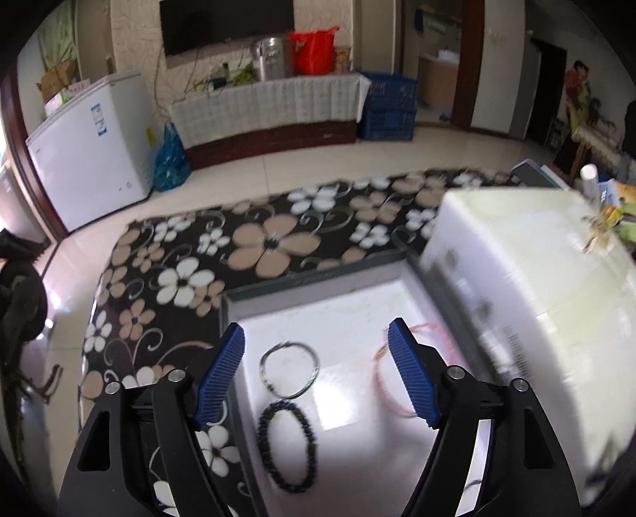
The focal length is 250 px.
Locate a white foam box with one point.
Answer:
(528, 302)

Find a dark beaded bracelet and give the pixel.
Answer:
(286,446)

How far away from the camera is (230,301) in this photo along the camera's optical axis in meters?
0.191

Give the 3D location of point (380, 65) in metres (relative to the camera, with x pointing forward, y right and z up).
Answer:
(1.387, 0.477, 1.526)

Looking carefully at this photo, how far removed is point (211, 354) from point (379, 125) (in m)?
1.782

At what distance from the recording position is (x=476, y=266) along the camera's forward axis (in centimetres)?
15.6

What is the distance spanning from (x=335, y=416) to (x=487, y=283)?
14.6cm

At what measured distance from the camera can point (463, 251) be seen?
0.169m

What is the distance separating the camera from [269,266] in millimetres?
256

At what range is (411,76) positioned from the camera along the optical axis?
7.745 feet

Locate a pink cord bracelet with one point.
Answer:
(383, 377)

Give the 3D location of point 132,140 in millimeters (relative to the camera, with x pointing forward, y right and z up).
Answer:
(974, -1072, 711)

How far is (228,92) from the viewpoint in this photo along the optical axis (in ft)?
3.457

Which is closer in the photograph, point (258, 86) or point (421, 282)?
point (421, 282)

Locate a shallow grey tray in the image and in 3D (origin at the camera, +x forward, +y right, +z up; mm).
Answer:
[301,284], at (202, -14, -18)

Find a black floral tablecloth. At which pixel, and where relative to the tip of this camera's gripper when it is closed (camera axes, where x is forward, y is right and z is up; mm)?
[190, 278], offset (116, -141, 18)

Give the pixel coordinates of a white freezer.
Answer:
(92, 146)

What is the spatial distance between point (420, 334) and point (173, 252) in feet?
0.973

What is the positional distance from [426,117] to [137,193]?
9.118 ft

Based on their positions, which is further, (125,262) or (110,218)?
(110,218)

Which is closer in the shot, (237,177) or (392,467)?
(392,467)

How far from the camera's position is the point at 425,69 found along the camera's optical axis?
2167 millimetres

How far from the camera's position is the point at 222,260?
0.866ft
